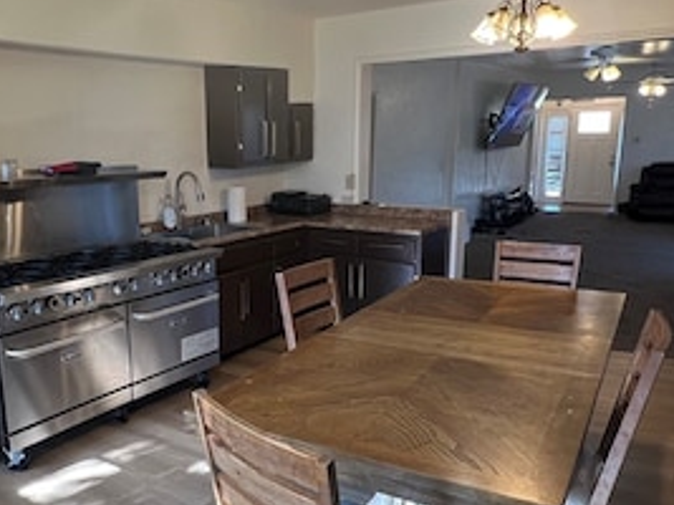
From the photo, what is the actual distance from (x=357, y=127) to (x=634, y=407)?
380 cm

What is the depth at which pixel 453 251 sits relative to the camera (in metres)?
5.03

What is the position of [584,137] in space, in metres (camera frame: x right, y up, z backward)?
(4.21, 2.00, -11.94)

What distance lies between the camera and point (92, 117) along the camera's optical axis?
376 centimetres

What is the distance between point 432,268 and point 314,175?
1345 mm

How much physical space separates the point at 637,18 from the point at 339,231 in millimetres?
2222

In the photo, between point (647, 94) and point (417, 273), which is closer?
point (417, 273)

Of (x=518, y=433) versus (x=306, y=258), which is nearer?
(x=518, y=433)

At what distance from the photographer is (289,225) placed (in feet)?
14.9

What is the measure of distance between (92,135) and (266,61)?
60.2 inches

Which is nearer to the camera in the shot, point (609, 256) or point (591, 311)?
point (591, 311)

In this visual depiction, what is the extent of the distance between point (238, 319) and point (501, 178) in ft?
24.0

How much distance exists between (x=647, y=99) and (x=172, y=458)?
10.5m

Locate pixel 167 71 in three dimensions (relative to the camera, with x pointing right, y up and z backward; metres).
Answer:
(-1.19, 1.23, -4.25)

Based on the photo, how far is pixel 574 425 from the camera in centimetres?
160

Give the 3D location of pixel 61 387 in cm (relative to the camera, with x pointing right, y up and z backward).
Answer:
(-132, -64, -282)

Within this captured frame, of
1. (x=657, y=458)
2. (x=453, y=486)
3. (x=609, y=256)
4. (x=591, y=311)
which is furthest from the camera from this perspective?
(x=609, y=256)

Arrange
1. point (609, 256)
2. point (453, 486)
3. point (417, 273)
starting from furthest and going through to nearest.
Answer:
point (609, 256)
point (417, 273)
point (453, 486)

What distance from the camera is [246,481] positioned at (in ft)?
4.15

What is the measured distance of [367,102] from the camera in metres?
5.18

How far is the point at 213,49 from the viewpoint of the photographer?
13.9 feet

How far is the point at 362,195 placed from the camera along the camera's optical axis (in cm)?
535

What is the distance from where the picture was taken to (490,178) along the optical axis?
32.5ft
